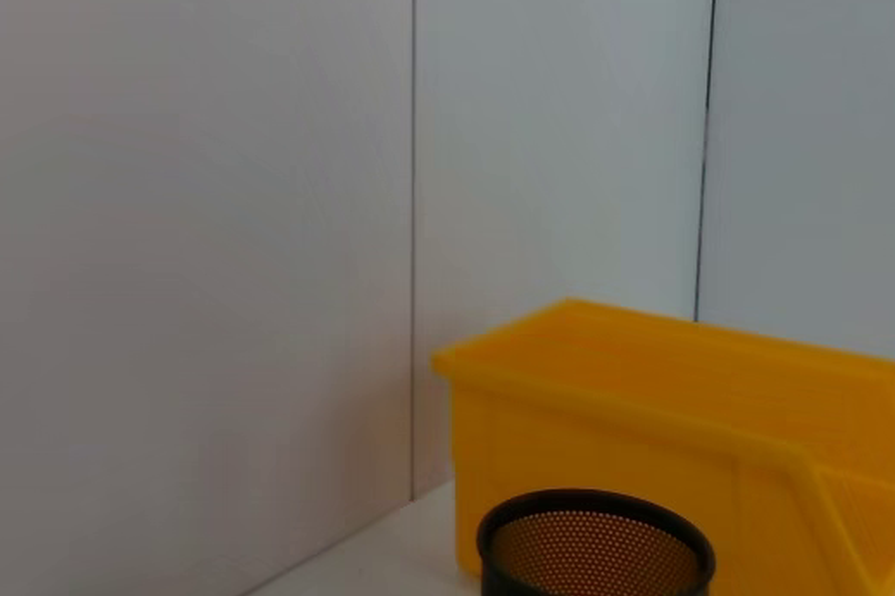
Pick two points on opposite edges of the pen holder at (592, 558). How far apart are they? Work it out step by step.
Actual size: about 8.1 cm
Edge pixels: (478, 549), (713, 549)
Size in the image = 713 - 478 = 235 px
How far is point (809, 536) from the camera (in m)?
0.420
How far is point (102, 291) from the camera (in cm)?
44.0
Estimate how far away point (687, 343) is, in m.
0.579
